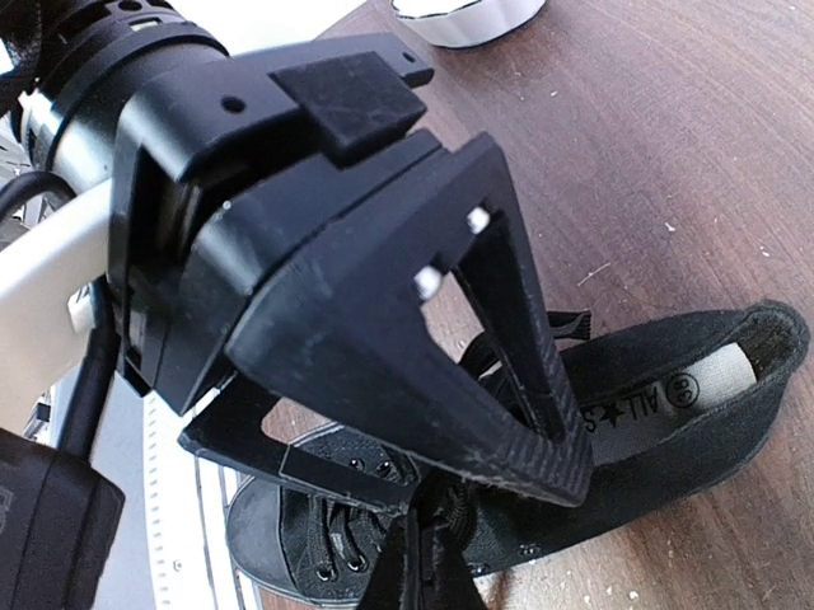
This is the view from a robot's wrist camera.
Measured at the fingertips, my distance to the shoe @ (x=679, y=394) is 10.4 centimetres.
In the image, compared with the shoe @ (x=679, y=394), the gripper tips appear lower.
